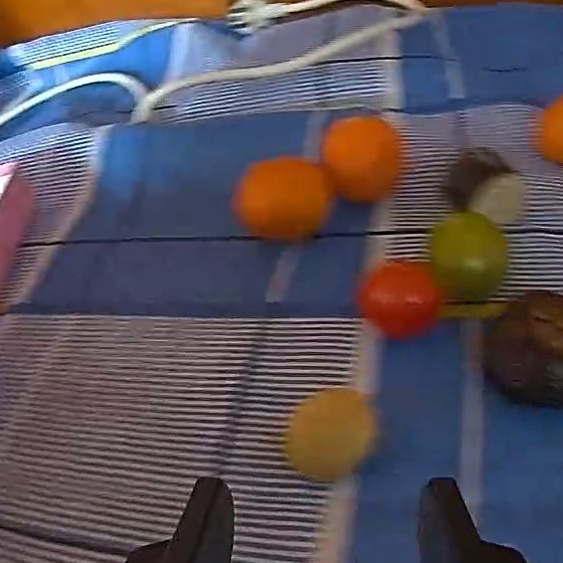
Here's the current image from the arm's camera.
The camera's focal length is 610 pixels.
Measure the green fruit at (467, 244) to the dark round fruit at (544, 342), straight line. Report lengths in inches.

Looks like 1.9 in.

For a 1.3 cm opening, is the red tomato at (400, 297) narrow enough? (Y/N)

N.

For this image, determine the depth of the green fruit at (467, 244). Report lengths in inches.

Looks like 8.3 in.

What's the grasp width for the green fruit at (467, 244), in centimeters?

Probably around 2.7 cm.

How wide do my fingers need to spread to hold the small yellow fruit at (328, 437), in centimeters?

Just about 2.5 cm.

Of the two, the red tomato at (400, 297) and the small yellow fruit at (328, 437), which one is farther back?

The red tomato is the more distant one.

